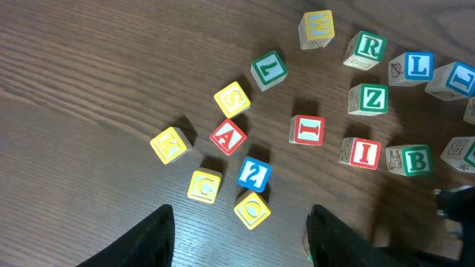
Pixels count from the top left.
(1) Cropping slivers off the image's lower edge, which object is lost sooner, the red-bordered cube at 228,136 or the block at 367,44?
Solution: the red-bordered cube
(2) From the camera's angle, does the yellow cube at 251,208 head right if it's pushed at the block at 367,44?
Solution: yes
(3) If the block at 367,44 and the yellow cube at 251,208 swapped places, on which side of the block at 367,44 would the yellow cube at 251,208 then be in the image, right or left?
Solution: right
